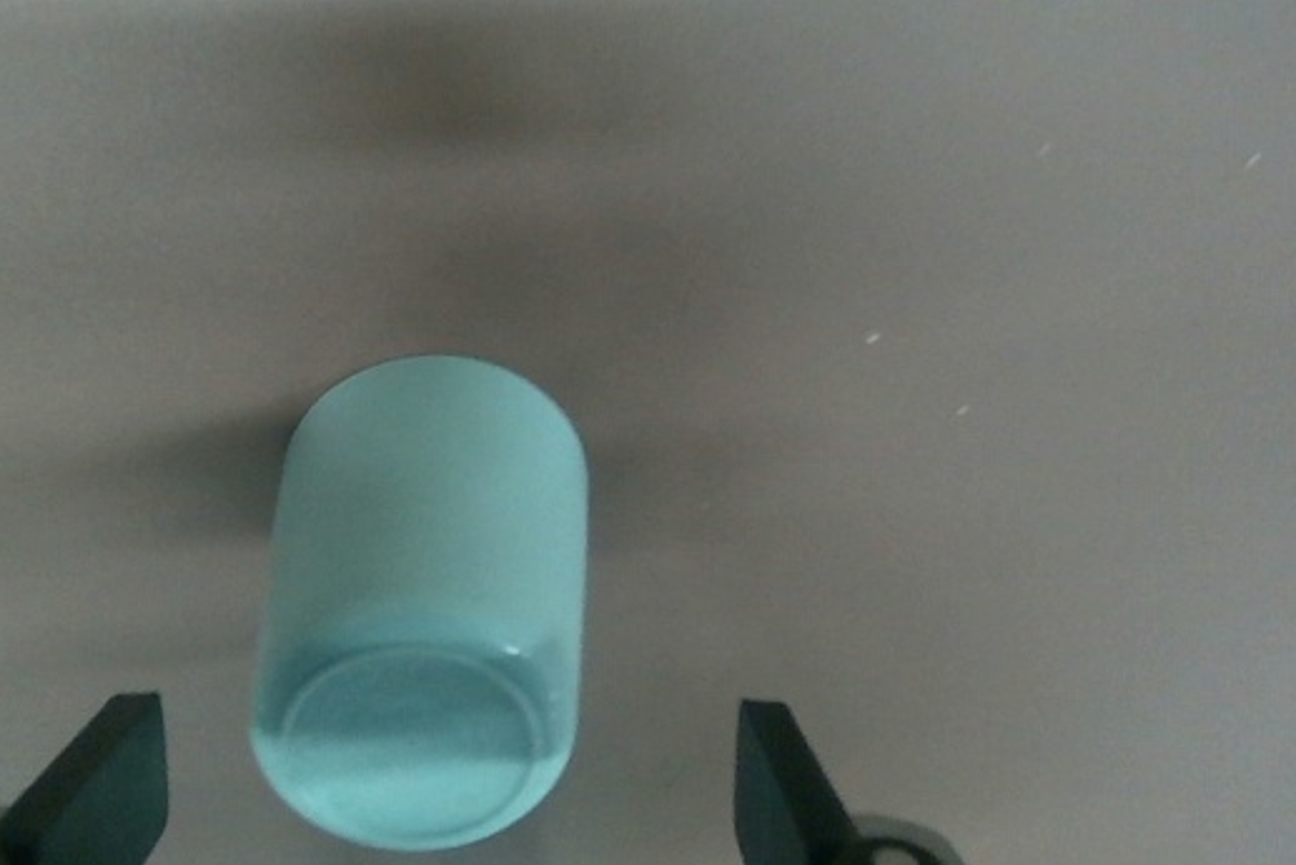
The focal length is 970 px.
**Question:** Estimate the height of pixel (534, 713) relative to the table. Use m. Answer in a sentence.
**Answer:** Pixel (534, 713) is 0.085 metres above the table.

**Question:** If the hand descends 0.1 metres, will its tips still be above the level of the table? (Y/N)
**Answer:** N

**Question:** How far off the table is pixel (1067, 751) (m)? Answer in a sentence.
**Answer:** Pixel (1067, 751) is 0.000 metres above the table.

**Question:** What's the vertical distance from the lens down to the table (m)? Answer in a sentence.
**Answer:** The camera is 0.207 metres above the table.

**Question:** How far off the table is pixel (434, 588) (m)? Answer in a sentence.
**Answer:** Pixel (434, 588) is 0.077 metres above the table.

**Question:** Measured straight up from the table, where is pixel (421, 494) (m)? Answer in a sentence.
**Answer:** Pixel (421, 494) is 0.050 metres above the table.

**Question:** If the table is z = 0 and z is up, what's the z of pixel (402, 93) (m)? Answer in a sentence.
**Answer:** Measured up from the table, pixel (402, 93) is at 0.000 metres.

